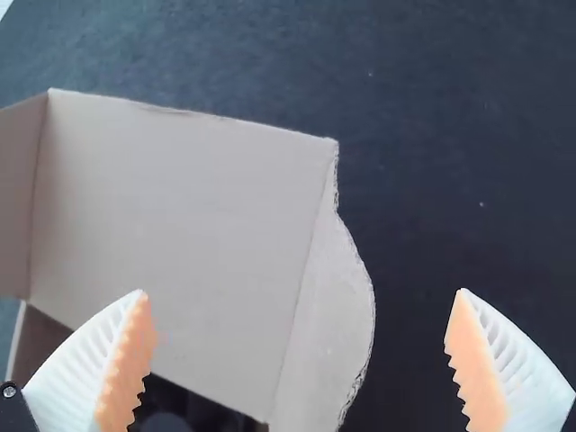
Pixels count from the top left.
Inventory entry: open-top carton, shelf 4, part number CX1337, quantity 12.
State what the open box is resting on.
The open box is resting on a dark surface.
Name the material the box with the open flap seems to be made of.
The box seems to be made of cardboard.
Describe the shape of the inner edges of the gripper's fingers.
Jagged, like saw teeth
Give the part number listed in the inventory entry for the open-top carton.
The part number listed for the open-top carton is CX1337.
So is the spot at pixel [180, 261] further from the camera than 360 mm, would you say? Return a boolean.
False
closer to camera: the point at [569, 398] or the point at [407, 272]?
point at [569, 398]
